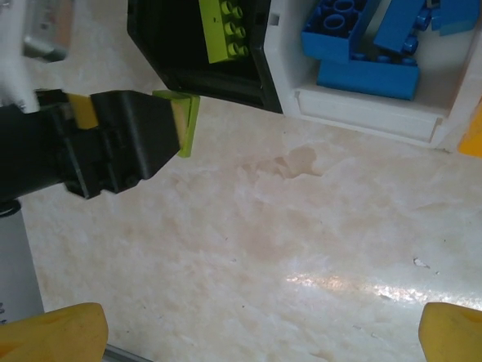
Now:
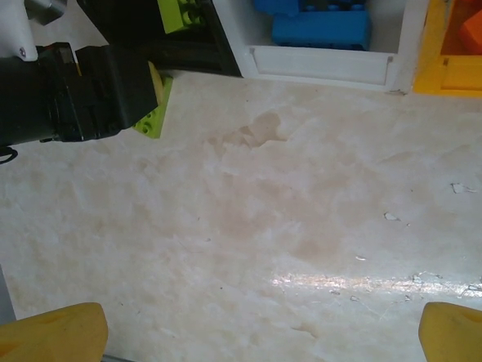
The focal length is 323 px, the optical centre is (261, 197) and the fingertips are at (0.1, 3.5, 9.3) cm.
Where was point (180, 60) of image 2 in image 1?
[222, 89]
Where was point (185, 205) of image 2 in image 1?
[214, 224]
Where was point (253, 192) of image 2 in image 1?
[283, 221]
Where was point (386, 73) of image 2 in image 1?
[433, 132]
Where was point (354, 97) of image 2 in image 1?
[395, 143]
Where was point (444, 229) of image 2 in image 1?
[474, 282]
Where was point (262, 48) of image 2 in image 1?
[308, 93]
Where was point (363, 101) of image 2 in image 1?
[404, 148]
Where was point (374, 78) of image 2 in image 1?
[419, 134]
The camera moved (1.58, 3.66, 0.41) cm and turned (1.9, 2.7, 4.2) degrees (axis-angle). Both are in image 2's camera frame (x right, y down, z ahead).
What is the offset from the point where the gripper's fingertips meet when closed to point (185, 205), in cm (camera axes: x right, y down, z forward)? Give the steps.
Match in image 1: (214, 224)
Lens distortion: small
With the camera's turn undone = (214, 224) rotated by (-1.9, -2.7, -4.2) degrees = (201, 239)
Shift in y = 239 - 205 = 34 px
Pixels from centre = 239 - 197 = 42 px
Depth = (focal length * move down - pixels from centre * move ahead) / shift = (323 * 3.66 - 42 * 0.41) / 34 = (1182.18 - 17.22) / 34 = 1164.96 / 34 = 34.3 cm
Right of the camera = (x - centre x) * depth / focal length = (185 - 261) * 34.3 / 323 = -8.1 cm
Down from the camera = (y - centre y) * depth / focal length = (205 - 197) * 34.3 / 323 = 0.8 cm
From the fingertips = (right, down, depth) - fingertips = (-8.1, 0.8, 34.3) - (0.1, 3.5, 9.3) = (-8.2, -2.7, 25.0) cm
If I closed now, would that point be between the fingertips? no
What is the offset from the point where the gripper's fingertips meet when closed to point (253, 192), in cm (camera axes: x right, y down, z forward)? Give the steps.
Match in image 1: (283, 221)
Lens distortion: small
With the camera's turn undone = (283, 221) rotated by (-1.9, -2.7, -4.2) degrees = (270, 231)
Shift in y = 231 - 192 = 39 px
Pixels from centre = 231 - 197 = 34 px
Depth = (focal length * move down - pixels from centre * move ahead) / shift = (323 * 3.66 - 34 * 0.41) / 39 = (1182.18 - 13.94) / 39 = 1168.24 / 39 = 30.0 cm
Right of the camera = (x - centre x) * depth / focal length = (253 - 261) * 30.0 / 323 = -0.7 cm
Down from the camera = (y - centre y) * depth / focal length = (192 - 197) * 30.0 / 323 = -0.5 cm
From the fingertips = (right, down, depth) - fingertips = (-0.7, -0.5, 30.0) - (0.1, 3.5, 9.3) = (-0.8, -4.0, 20.7) cm
If I closed now, would that point be between the fingertips? no
